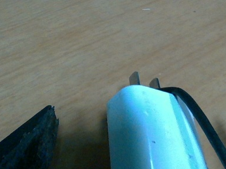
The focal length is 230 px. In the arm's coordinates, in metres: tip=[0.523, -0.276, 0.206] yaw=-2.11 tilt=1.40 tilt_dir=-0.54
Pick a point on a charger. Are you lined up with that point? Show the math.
Charger: pixel (154, 149)
Where the gripper would land, going straight down: (148, 117)
Offset right in the picture: about 0.000 m
Offset up in the picture: about -0.021 m
Picture right, in the arm's axes = (cos(yaw), sin(yaw)) = (cos(-2.11), sin(-2.11)) = (-0.513, -0.858)
Picture up, in the arm's axes = (-sin(yaw), cos(yaw)) = (0.858, -0.513)
Move = offset right * picture right + offset up * picture up = 0.000 * (-0.513, -0.858) + (-0.021) * (0.858, -0.513) = (-0.018, 0.011) m
Goal = tip + move = (0.523, -0.276) + (-0.018, 0.011) = (0.505, -0.265) m
Distance to move = sqrt((-0.018)^2 + 0.011^2) = 0.021 m
Lined up (within 0.02 m)? 0.021 >= 0.02, so no
